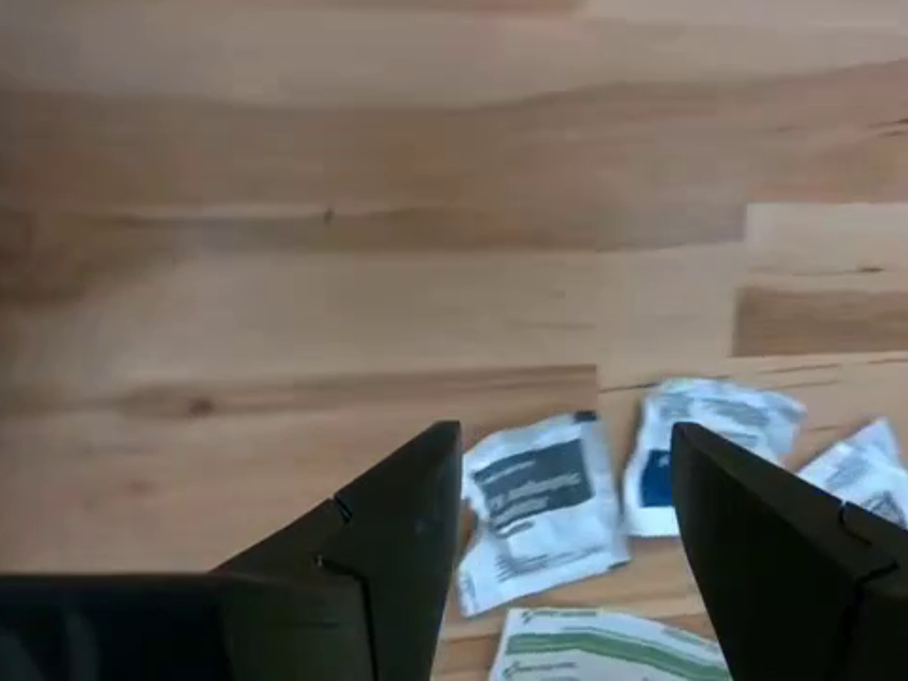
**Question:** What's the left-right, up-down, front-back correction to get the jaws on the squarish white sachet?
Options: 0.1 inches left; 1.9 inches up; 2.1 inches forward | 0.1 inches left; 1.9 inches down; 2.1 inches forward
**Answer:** 0.1 inches left; 1.9 inches down; 2.1 inches forward

